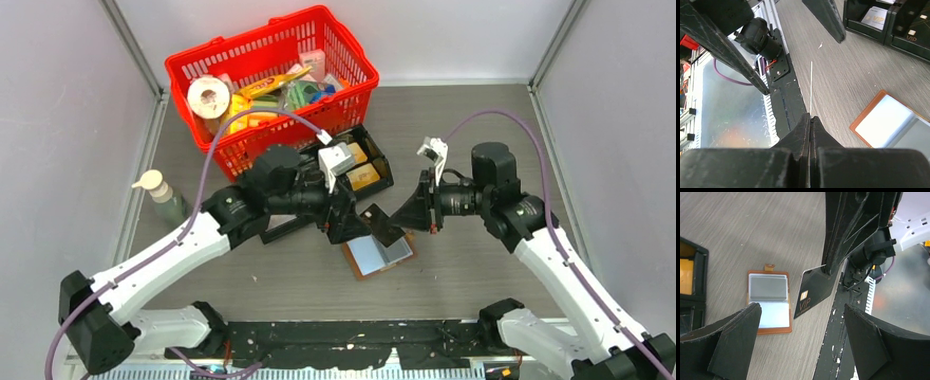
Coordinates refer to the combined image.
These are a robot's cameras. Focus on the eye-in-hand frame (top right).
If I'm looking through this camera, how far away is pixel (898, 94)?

33.8 cm

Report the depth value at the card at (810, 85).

46.8 cm

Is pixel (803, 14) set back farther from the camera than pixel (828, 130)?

Yes

